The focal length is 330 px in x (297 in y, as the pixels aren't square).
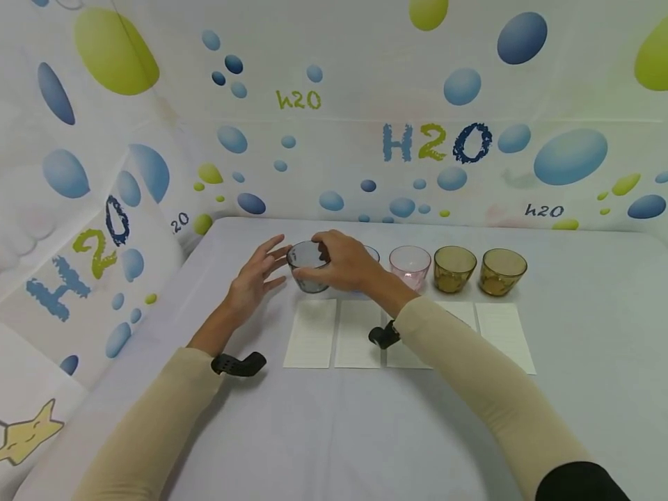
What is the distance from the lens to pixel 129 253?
21.81 inches

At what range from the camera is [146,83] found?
2.064 feet

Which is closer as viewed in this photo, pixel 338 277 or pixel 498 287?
pixel 338 277

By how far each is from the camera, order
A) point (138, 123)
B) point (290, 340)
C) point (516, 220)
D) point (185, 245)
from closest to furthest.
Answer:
1. point (290, 340)
2. point (138, 123)
3. point (516, 220)
4. point (185, 245)

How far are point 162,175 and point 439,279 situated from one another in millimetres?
581

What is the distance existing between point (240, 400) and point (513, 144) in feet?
2.138

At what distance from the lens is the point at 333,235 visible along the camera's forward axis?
514mm

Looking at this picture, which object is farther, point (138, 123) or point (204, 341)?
point (138, 123)

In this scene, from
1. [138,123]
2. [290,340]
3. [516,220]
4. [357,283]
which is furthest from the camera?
[516,220]

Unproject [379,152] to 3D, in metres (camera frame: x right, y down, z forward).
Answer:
(0.087, -0.209, 0.632)

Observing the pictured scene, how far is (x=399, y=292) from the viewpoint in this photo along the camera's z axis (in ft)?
1.494

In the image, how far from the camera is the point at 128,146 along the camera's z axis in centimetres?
58.0

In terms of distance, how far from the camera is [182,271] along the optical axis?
688 millimetres

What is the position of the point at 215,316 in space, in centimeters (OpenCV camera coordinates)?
(-16.2, 10.1, 48.2)

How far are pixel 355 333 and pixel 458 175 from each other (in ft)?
1.303

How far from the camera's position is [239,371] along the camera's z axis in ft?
1.520

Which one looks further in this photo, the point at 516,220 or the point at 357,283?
the point at 516,220

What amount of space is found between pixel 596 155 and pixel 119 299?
85.6cm

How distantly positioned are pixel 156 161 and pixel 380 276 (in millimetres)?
511

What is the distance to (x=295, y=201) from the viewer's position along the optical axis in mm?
765

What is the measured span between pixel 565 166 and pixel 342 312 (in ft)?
1.736

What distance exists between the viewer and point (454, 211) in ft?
2.362

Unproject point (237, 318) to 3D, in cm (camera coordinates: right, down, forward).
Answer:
(-13.5, 10.6, 48.6)
